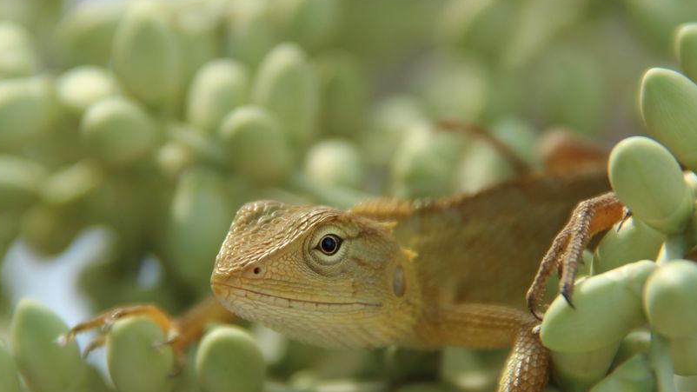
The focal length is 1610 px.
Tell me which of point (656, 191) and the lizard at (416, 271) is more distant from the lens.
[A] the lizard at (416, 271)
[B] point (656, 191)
[A]

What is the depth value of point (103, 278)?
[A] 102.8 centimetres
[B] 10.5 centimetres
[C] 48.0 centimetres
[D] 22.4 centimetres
[D]

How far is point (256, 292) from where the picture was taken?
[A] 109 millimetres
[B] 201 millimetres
[B]

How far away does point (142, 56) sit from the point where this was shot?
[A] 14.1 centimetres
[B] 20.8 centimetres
[B]

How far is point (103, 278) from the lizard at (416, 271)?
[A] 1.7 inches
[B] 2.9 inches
[A]

